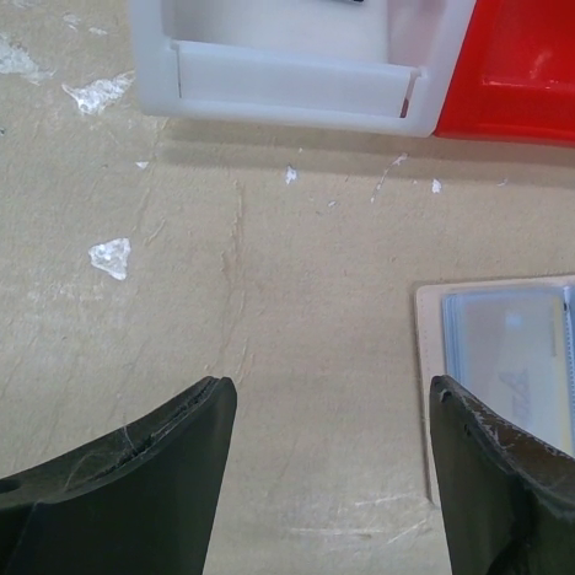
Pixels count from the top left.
Which way does the tan card holder located at (565, 369) have to go in the picture to reach the white bin located at (295, 92)? Up or down?
Answer: up
The white bin located at (295, 92) is fixed in place; which horizontal direction should the tan card holder located at (565, 369) be shifted to reach it?
Answer: left
Determine whether a 10 cm forward translation of the gripper leaves the fingertips short of the point level with the tan card holder located at (565, 369). Reply YES or NO.
Answer: NO
